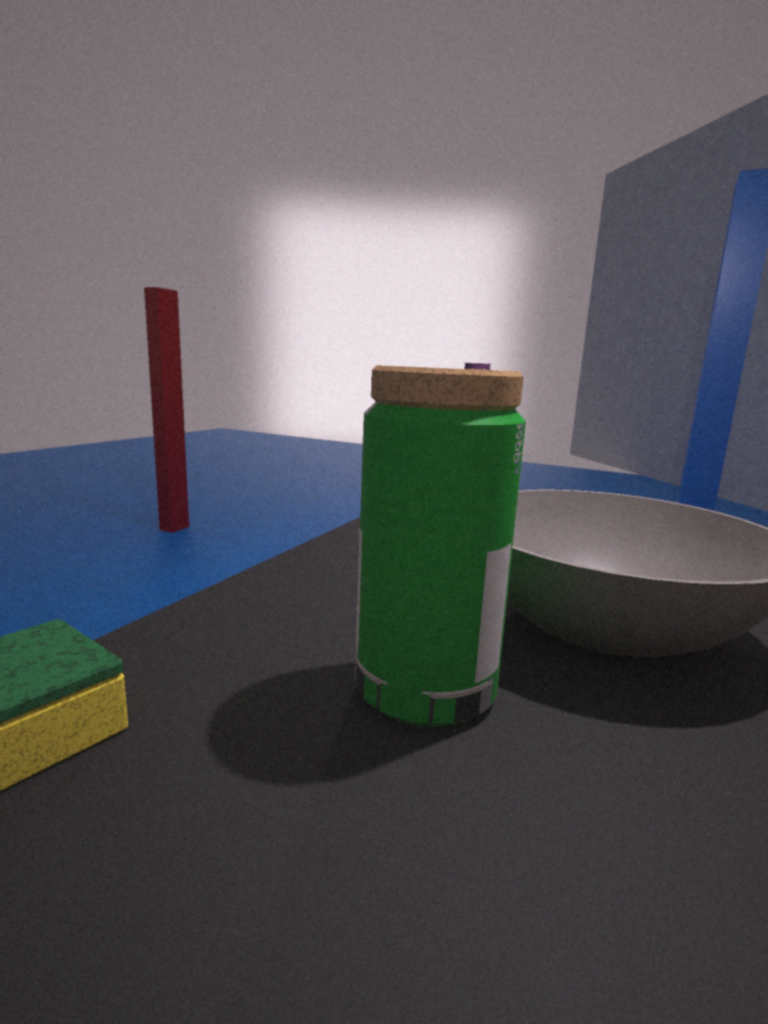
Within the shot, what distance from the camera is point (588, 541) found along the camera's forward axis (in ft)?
1.383

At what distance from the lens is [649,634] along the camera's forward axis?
270 mm

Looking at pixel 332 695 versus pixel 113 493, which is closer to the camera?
pixel 332 695

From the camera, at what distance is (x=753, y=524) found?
1.157ft

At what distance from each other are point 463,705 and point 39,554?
2420mm

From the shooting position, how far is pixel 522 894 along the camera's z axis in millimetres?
169

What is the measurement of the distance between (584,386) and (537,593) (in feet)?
17.959

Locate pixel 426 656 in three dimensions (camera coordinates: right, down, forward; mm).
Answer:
(18, 60, 230)

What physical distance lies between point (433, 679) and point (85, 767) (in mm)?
140

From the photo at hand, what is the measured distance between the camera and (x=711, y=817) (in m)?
0.202

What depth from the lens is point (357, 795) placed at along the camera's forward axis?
20.5 cm

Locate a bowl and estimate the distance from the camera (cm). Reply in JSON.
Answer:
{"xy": [642, 550], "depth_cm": 40.7}

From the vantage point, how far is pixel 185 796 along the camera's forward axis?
201 millimetres

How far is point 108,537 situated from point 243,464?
1892 mm

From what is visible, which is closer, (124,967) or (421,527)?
(124,967)

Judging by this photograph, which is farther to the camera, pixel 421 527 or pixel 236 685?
pixel 236 685

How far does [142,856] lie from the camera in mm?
176

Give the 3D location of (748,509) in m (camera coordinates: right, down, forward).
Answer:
(2.308, -0.016, 3.514)
